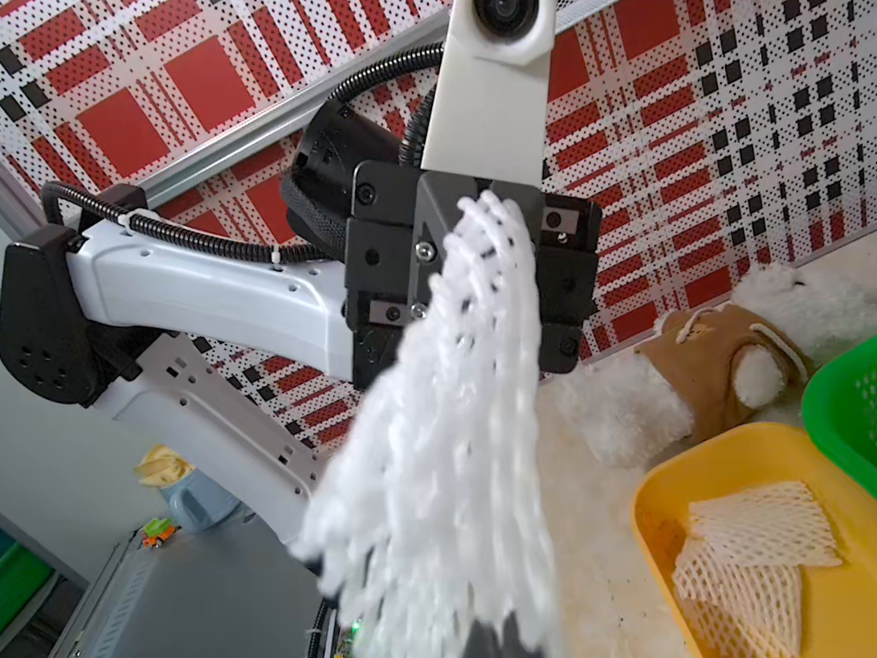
If someone blew on the plush toy at (726, 357) from the side facing the middle of the photo, which way would it drift in the image, left or right?
Right
The plush toy at (726, 357) sits toward which compass direction, east or west, if this photo was taken with the camera level and looking north?
East
